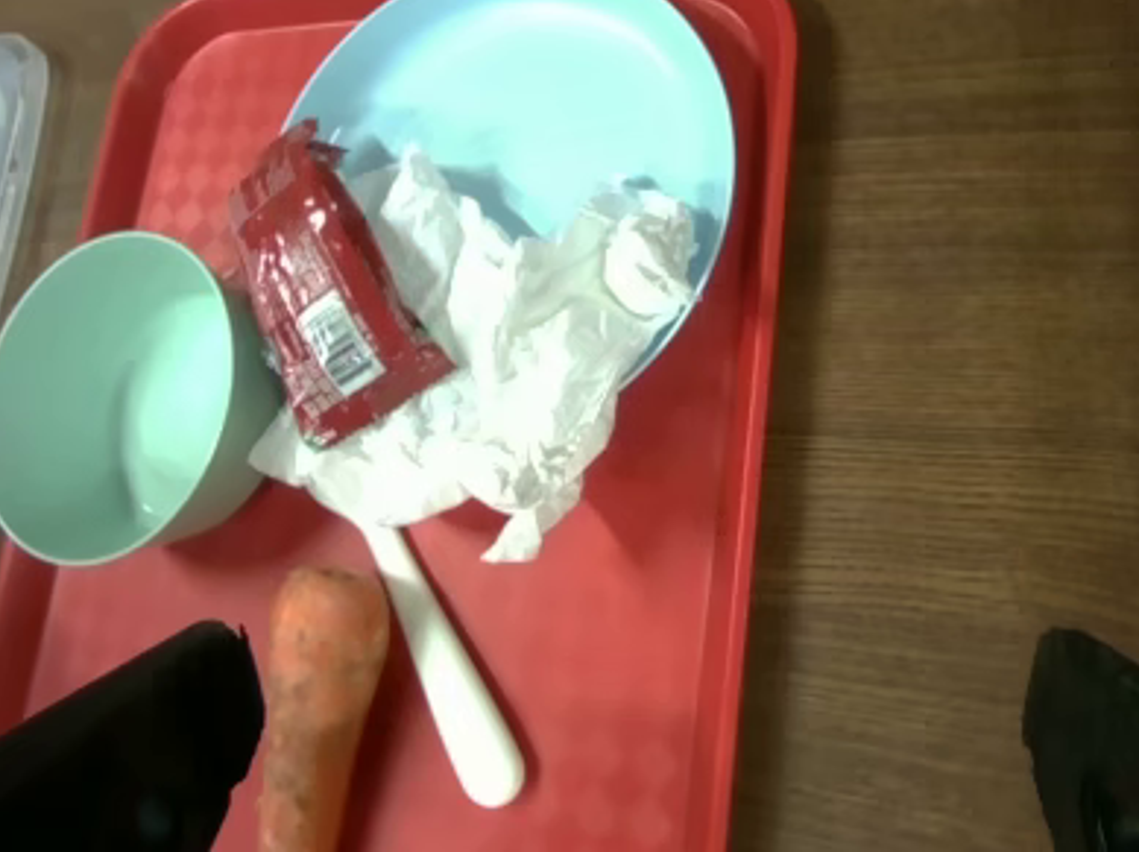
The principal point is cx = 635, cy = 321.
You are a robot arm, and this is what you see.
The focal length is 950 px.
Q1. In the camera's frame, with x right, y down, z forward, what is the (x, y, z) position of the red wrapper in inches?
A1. (-3.6, 0.3, 12.3)

